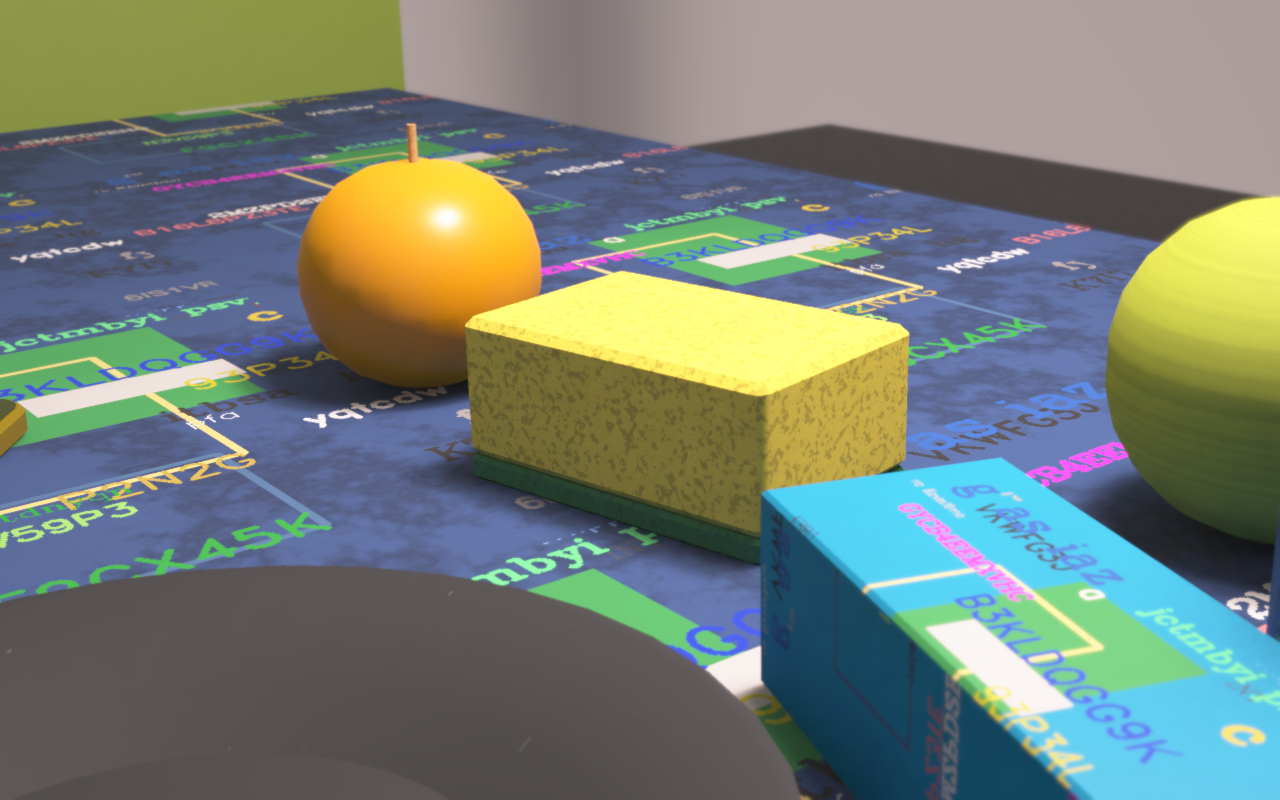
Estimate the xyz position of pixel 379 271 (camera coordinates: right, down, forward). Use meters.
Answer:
(-0.067, -0.033, 0.429)

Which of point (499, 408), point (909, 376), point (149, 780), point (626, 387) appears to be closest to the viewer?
point (149, 780)

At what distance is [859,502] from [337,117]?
0.70 metres

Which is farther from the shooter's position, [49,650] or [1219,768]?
[49,650]

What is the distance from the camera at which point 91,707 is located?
0.28 meters

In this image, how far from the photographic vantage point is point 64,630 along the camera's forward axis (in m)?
0.29

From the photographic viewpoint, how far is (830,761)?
10.57 inches

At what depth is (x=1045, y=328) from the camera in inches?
19.87

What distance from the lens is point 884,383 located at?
36.6 centimetres

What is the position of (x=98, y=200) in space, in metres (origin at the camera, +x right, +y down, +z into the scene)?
(-0.234, -0.086, 0.722)

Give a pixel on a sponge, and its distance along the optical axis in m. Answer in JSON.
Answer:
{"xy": [681, 403], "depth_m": 0.346}

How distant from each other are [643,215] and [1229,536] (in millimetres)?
353

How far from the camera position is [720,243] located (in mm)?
620

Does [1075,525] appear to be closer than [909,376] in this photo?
Yes

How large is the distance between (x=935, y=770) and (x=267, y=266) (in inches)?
16.62

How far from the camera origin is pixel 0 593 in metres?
0.34

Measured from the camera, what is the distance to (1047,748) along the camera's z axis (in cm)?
20.3

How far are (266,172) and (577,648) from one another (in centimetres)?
54.8
